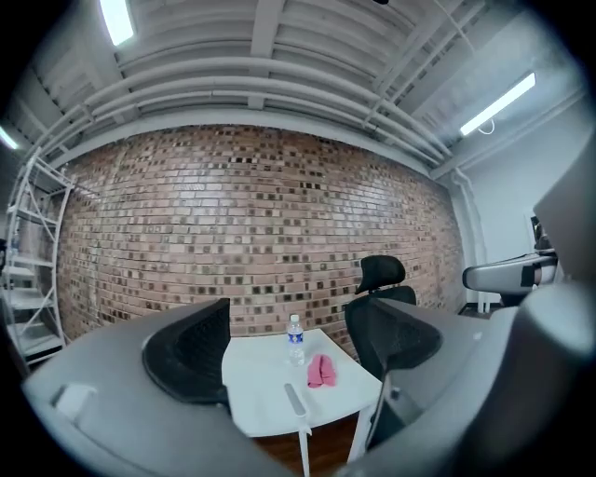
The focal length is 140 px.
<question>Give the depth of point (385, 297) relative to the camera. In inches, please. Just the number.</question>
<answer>23.3</answer>
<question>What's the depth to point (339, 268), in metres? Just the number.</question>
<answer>0.919</answer>
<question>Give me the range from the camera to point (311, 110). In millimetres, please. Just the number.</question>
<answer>1175</answer>
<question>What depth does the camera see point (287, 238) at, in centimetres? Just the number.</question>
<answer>87.0</answer>
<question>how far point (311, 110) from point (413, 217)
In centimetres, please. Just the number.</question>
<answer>159.0</answer>
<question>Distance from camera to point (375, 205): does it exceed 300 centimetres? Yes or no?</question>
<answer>No.</answer>
